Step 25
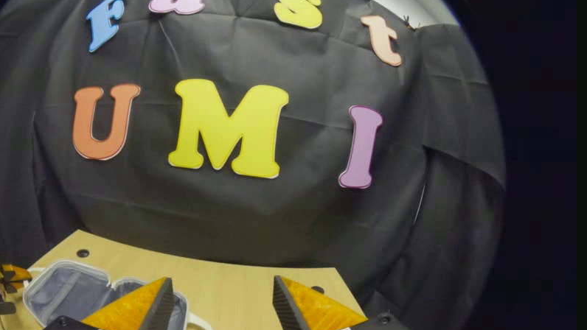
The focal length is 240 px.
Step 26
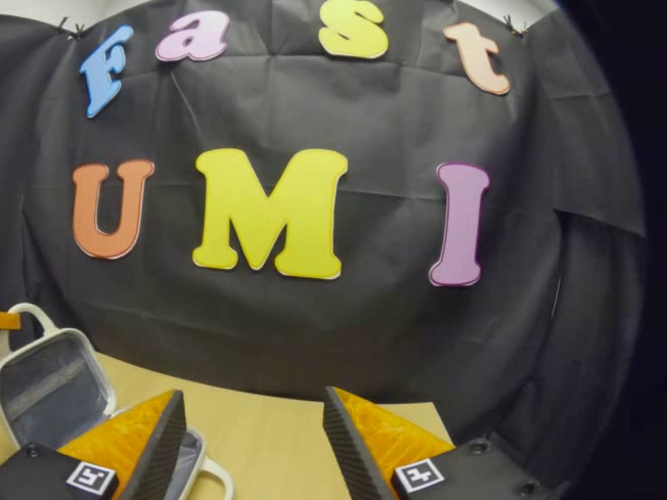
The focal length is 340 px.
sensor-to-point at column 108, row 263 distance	80.2 cm.
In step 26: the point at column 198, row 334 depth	76.8 cm.
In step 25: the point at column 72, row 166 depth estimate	63.9 cm.
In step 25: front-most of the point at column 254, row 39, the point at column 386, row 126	The point at column 254, row 39.
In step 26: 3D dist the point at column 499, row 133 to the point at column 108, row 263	114.5 cm.
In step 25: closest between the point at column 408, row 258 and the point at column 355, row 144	The point at column 355, row 144.
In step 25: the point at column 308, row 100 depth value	76.1 cm.
